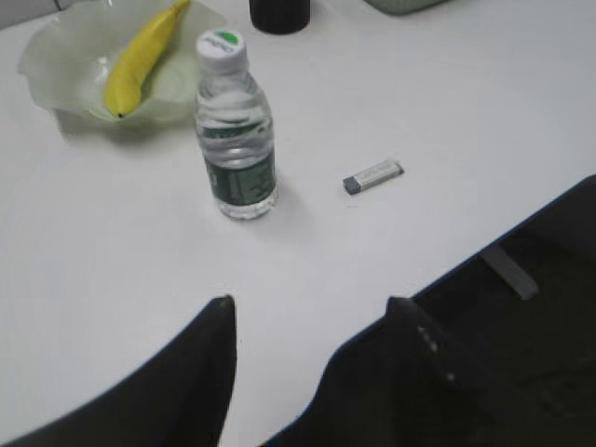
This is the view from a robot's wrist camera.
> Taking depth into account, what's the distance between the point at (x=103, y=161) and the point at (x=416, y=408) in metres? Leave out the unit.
0.430
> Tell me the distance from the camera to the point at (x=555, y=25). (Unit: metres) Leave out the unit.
0.604
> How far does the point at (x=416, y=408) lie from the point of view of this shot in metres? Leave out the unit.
0.091
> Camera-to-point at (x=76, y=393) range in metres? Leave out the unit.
0.328
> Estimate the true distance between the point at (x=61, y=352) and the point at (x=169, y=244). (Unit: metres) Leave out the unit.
0.113
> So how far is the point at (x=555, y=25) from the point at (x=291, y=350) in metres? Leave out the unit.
0.549
